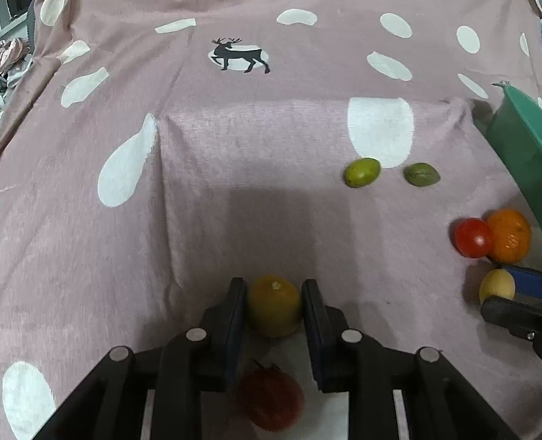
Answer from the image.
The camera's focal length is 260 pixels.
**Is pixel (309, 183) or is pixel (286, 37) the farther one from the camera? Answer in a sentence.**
Of pixel (309, 183) and pixel (286, 37), the one farther from the camera is pixel (286, 37).

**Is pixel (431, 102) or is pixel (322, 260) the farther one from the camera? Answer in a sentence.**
Of pixel (431, 102) and pixel (322, 260), the one farther from the camera is pixel (431, 102).

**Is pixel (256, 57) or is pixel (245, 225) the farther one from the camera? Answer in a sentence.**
Of pixel (256, 57) and pixel (245, 225), the one farther from the camera is pixel (256, 57).

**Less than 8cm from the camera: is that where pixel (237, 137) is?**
No

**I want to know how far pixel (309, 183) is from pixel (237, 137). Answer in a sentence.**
Pixel (309, 183) and pixel (237, 137) are 5.5cm apart.

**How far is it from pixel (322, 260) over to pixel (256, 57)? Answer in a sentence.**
As the crow flies, pixel (322, 260) to pixel (256, 57) is 23.8cm.

